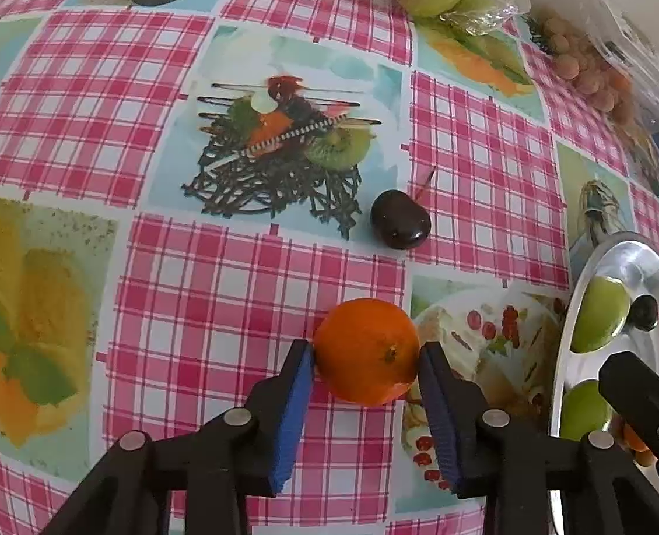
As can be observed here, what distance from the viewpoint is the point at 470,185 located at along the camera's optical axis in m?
0.190

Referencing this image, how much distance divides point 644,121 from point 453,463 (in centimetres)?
45.4

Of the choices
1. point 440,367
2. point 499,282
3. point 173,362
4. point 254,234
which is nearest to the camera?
point 440,367

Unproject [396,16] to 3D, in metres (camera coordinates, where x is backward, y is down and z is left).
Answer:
(-0.211, -0.183, -0.045)

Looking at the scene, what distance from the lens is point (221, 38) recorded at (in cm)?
16.7

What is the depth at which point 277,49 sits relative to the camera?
0.174 m

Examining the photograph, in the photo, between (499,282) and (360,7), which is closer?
(499,282)

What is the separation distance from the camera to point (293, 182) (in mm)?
161

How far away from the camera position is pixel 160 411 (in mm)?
124

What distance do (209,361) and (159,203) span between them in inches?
2.74

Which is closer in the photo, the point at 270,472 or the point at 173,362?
the point at 270,472

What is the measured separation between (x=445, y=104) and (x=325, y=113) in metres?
0.082

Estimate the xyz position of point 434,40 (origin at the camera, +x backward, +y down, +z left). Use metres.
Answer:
(-0.213, -0.164, -0.072)

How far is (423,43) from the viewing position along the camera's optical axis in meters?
0.208

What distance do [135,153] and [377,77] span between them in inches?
5.51

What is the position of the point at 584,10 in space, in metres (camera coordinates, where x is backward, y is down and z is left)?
(-0.199, -0.234, -0.225)

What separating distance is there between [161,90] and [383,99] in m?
0.122

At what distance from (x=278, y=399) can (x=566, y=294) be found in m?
0.197

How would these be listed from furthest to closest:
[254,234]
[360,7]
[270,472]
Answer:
[360,7]
[254,234]
[270,472]

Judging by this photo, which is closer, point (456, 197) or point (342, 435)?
point (342, 435)

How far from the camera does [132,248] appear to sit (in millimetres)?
135

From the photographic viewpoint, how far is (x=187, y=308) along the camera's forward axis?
0.136 meters

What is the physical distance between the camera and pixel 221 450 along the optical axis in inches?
2.67
